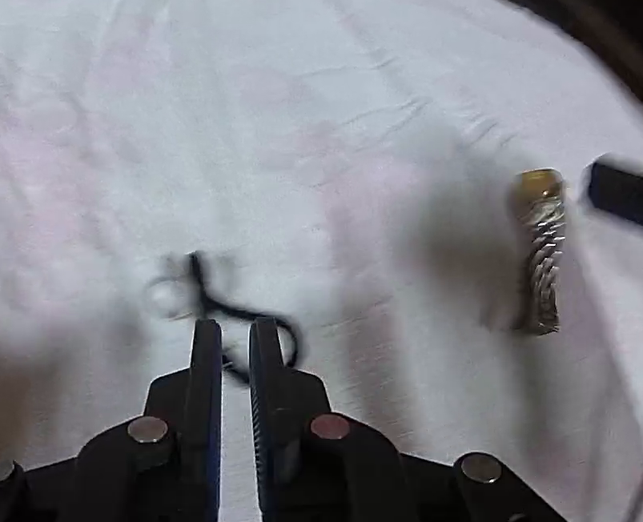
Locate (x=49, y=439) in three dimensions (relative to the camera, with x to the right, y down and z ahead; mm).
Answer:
(-83, 60, 133)

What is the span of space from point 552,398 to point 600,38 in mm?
930

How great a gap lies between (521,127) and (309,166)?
20.8cm

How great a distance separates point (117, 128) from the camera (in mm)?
214

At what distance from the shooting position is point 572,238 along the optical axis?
11.58 inches

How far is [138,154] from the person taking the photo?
21.0 cm

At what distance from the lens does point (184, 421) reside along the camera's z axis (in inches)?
3.18

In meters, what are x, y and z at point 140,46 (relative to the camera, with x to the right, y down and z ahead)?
(-0.104, -0.126, 0.256)

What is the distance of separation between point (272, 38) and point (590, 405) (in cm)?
29.9

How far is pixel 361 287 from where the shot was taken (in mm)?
214

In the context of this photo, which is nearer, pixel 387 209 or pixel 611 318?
pixel 387 209

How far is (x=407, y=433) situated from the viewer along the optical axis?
0.18m

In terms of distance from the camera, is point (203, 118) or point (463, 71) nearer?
point (203, 118)

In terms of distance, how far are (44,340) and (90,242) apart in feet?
0.15

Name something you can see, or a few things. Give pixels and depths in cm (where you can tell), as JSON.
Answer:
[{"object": "watch", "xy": [540, 258], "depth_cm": 21.3}, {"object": "pearl pendant necklace", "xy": [201, 295]}, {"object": "white bedspread", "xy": [68, 58], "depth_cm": 23.0}]

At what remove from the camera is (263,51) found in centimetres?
29.5

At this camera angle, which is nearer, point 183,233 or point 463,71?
point 183,233

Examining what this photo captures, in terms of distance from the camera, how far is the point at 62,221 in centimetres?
17.5
